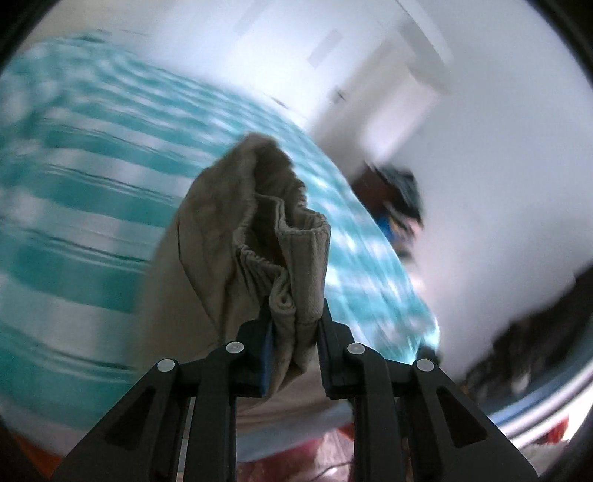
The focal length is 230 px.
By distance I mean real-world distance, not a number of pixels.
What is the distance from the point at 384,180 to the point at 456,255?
99.3 cm

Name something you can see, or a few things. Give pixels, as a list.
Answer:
- tan pants (237, 230)

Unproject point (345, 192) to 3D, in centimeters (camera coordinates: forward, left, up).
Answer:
(111.4, -26.1, 26.4)

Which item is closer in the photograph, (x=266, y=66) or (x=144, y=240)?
(x=144, y=240)

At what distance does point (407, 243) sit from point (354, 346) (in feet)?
7.578

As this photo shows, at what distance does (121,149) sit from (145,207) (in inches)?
8.43

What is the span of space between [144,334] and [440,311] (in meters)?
2.237

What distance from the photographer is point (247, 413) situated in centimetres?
22.1

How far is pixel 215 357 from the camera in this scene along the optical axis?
0.238 feet

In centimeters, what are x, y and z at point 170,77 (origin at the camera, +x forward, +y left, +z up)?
(91.3, 71.3, 97.3)

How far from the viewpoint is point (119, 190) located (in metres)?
0.346

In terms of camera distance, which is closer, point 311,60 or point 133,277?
point 133,277

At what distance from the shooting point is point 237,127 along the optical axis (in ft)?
2.949

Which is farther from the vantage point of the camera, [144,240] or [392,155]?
[392,155]

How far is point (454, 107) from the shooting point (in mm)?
1768

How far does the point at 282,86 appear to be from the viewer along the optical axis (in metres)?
1.936

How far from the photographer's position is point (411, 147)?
87.66 inches

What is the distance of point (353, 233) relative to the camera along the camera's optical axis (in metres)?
0.850
